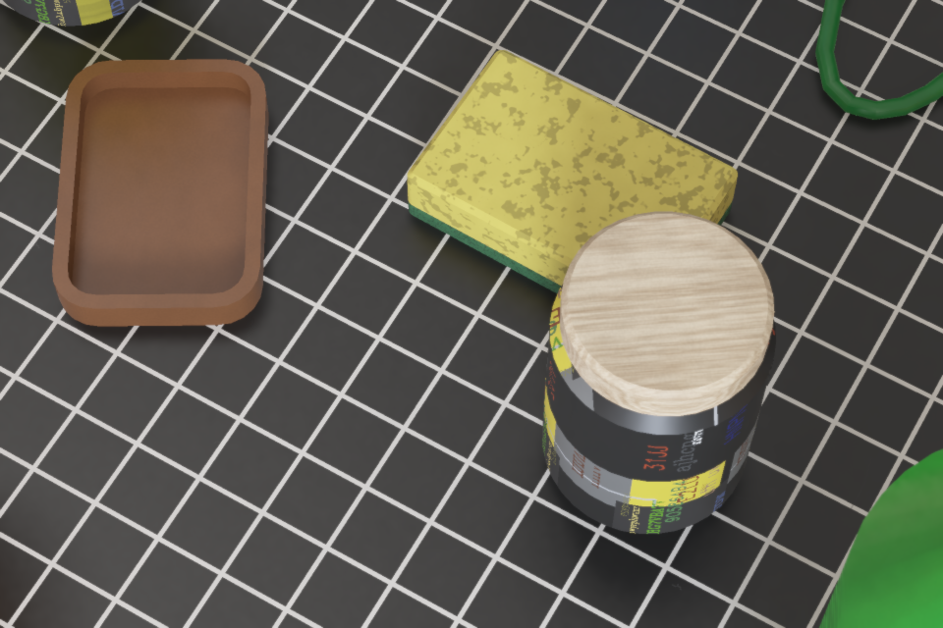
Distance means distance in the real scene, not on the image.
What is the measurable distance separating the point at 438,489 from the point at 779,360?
123 mm

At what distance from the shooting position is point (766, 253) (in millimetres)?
798

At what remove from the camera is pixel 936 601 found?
466mm

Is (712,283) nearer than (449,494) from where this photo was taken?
Yes

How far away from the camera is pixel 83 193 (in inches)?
31.68

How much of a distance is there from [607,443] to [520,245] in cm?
10.7

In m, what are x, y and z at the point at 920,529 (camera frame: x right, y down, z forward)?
(0.092, 0.044, 0.478)

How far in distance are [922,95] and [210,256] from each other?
0.256 m

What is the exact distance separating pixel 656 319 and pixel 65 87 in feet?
0.872

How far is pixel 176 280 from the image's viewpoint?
789 mm

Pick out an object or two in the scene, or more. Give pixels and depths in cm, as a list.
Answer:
- jar [656,371]: 66.3 cm
- sponge [552,171]: 78.3 cm

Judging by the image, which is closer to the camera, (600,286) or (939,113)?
(600,286)

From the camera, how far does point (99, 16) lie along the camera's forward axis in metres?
0.831

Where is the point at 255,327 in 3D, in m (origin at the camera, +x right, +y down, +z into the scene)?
(-0.073, 0.004, 0.785)

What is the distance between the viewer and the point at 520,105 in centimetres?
79.5

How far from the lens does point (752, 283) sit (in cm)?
67.6

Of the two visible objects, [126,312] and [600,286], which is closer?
[600,286]

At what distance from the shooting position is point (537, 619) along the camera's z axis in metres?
0.737
